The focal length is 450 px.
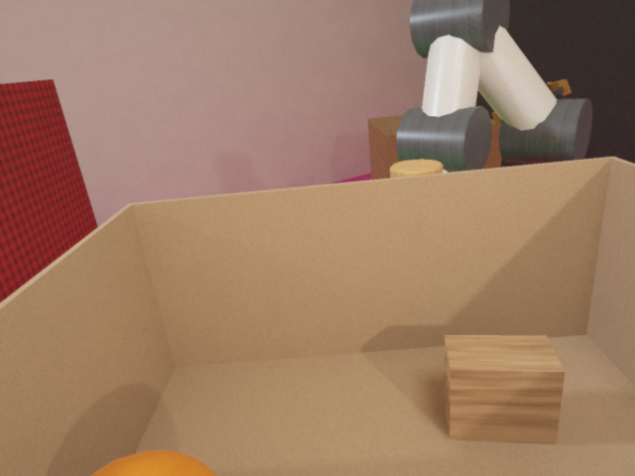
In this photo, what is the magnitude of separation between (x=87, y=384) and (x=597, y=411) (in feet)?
1.189

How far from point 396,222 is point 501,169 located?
94 mm

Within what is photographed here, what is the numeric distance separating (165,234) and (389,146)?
195.1 cm

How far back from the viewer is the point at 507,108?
0.608 metres

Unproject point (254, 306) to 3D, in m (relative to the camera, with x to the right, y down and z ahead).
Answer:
(-0.058, 0.063, 0.415)

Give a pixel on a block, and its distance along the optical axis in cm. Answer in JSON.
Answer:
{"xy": [502, 389], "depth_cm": 30.4}

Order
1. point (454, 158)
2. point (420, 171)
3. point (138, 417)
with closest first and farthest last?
point (138, 417)
point (420, 171)
point (454, 158)

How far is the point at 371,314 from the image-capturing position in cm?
41.7

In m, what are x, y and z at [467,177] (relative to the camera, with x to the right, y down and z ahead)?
(0.122, -0.049, 0.368)

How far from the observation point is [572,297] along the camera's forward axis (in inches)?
16.08

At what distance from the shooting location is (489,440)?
32.3cm

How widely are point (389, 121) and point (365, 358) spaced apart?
2342mm

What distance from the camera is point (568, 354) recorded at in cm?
40.1

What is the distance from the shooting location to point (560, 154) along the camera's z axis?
0.602 metres

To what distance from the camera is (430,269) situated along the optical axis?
0.399m

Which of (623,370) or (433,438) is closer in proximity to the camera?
(433,438)

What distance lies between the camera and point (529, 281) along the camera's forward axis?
403 mm

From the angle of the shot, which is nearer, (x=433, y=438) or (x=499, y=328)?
(x=433, y=438)
